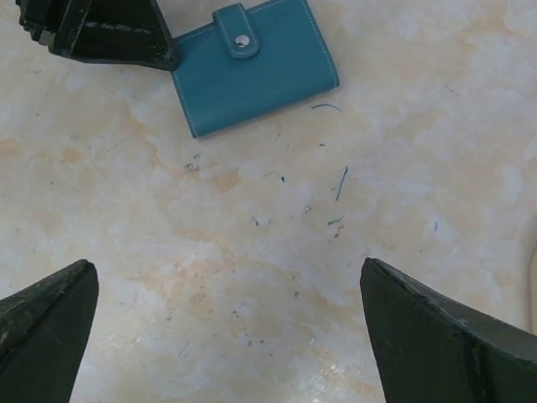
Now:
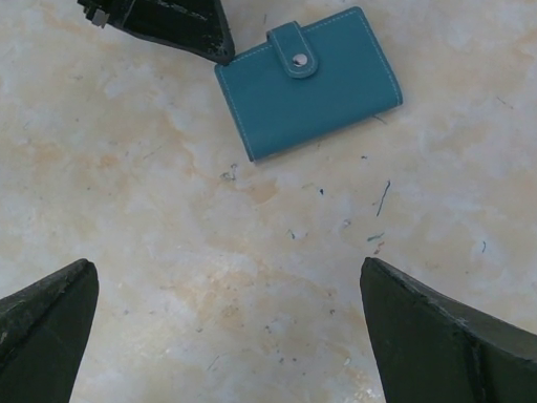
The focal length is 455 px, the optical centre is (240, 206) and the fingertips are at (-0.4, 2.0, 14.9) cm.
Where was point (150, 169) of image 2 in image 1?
[113, 162]
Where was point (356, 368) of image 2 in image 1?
[321, 346]
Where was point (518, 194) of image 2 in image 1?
[465, 176]
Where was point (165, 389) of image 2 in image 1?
[137, 378]
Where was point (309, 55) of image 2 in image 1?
[252, 36]
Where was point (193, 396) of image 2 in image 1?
[165, 382]
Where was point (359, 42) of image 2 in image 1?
[299, 24]
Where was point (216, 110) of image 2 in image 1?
[176, 102]
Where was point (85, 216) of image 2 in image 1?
[50, 211]
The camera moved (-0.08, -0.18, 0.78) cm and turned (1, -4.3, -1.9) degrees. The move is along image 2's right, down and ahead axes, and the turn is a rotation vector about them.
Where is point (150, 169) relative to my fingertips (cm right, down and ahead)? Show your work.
Same point in image 1: (113, 162)
Lens distortion: small
With the camera's turn undone = (113, 162) rotated by (-1, 4.3, 1.9) degrees = (151, 167)
Parallax in y = 167 − 169 = -2 px, too small to triangulate
Estimated depth ≈ 31.4 cm
Right of the camera = (x − centre x) × depth ÷ focal length = (150 − 240) × 31.4 ÷ 455 = -6.2 cm
Down from the camera = (y − centre y) × depth ÷ focal length = (169 − 206) × 31.4 ÷ 455 = -2.6 cm
Offset = (right, down, depth) − fingertips = (-6.2, -2.6, 31.4) − (-0.4, 2.0, 14.9) = (-5.8, -4.6, 16.5) cm
Between the fingers? no
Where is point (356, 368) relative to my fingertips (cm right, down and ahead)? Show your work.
Same point in image 1: (321, 346)
Lens distortion: small
With the camera's turn undone = (321, 346) rotated by (-1, 4.3, 1.9) degrees = (352, 360)
Parallax in y = 360 − 368 = -8 px, too small to triangulate
Estimated depth ≈ 27.2 cm
Right of the camera = (x − centre x) × depth ÷ focal length = (356 − 240) × 27.2 ÷ 455 = 6.9 cm
Down from the camera = (y − centre y) × depth ÷ focal length = (368 − 206) × 27.2 ÷ 455 = 9.7 cm
Offset = (right, down, depth) − fingertips = (6.9, 9.7, 27.2) − (-0.4, 2.0, 14.9) = (7.3, 7.7, 12.3) cm
Between the fingers? no
